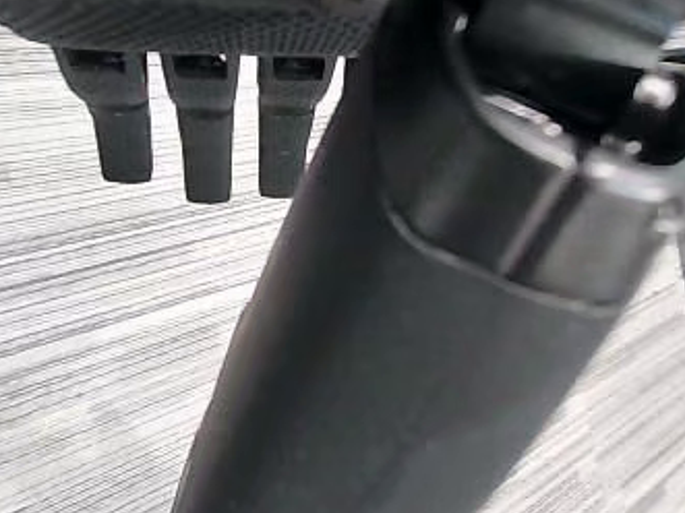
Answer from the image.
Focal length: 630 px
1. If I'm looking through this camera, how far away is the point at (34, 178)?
21.6 in.
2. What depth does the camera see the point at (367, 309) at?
2.7 in.
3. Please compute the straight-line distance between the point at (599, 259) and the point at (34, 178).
22.8 in.
